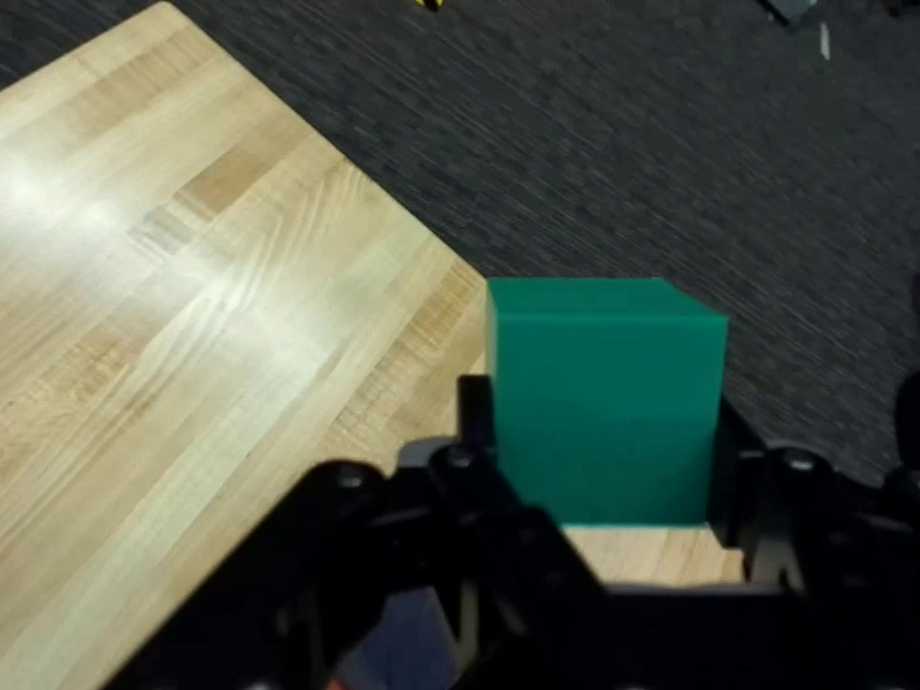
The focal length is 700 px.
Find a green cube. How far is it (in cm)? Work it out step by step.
Location: (602, 346)
Edges: (494, 402), (718, 402)
Size in pixels = 718 − 494 = 224 px
True size ≈ 4.4 cm
Distance = focal length × true size ÷ size in pixels = 700 × 4.4 ÷ 224 = 13.8 cm
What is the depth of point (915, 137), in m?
3.012
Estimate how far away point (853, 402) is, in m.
2.131
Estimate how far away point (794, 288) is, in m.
2.195
